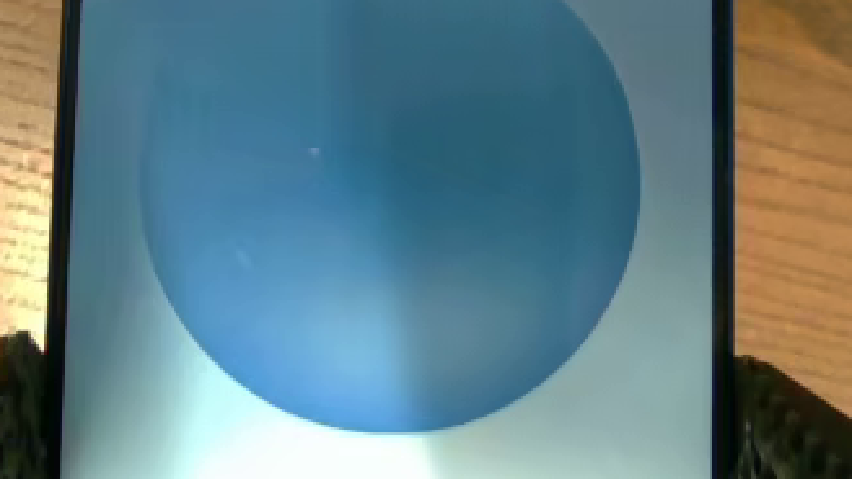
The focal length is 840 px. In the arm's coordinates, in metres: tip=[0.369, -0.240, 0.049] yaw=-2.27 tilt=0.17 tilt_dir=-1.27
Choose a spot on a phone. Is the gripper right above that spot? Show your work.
Phone: pixel (392, 117)
Spot straight below the gripper: (379, 415)
Error right in the picture ≈ 0.001 m
Error up in the picture ≈ 0.035 m
Picture right, in the arm's axes = (cos(yaw), sin(yaw)) = (cos(-2.27), sin(-2.27)) = (-0.644, -0.765)
Picture up, in the arm's axes = (-sin(yaw), cos(yaw)) = (0.765, -0.644)
Move = error right · picture right + error up · picture up = 0.001 · (-0.644, -0.765) + 0.035 · (0.765, -0.644) = (0.026, -0.023) m
New position = tip + move = (0.369, -0.240) + (0.026, -0.023) = (0.395, -0.263) m
Length of the move = √(0.026² + (-0.023)²) = 0.035 m
Lined up (within 0.02 m)? 0.035 ≥ 0.02, so no
